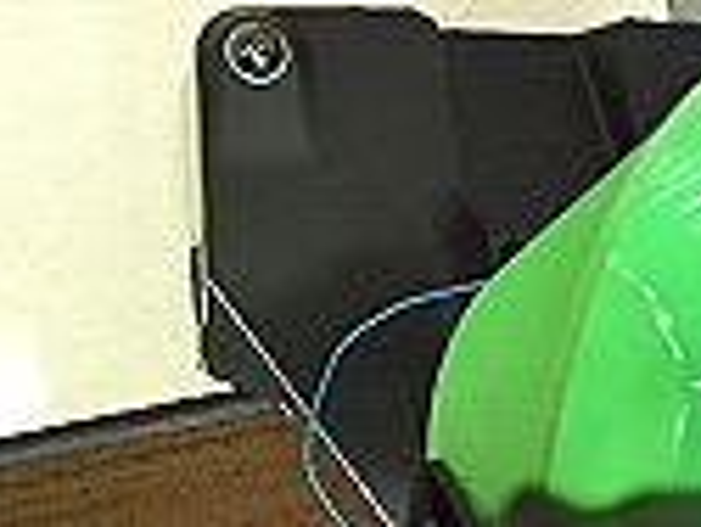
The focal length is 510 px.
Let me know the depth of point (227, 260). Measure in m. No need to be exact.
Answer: Point (227, 260) sits about 0.40 m away.
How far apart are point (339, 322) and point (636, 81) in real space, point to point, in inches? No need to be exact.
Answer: 15 in or so.
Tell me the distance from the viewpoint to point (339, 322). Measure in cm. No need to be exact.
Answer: Its depth is about 40 cm.
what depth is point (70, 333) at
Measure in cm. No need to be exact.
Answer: 67 cm from the camera.
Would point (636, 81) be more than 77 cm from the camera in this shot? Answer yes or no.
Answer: No.
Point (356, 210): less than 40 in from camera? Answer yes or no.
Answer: Yes.
